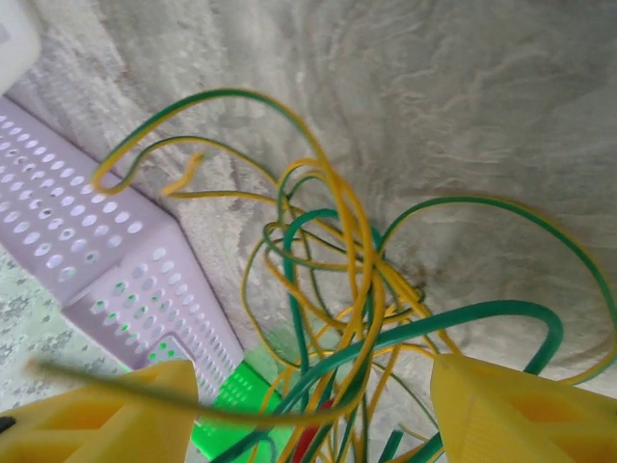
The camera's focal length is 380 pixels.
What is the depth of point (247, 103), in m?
0.112
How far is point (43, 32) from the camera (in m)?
0.182
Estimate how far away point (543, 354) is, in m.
0.091
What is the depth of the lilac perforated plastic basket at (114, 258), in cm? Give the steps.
True span ≈ 8.4 cm
Edge pixels: (63, 306), (145, 199)
Apparent span = sqrt((145 - 63)^2 + (306 - 199)^2) = 135 px
Depth = focal length * true span / apparent span = 380 * 8.4 / 135 = 23.6 cm
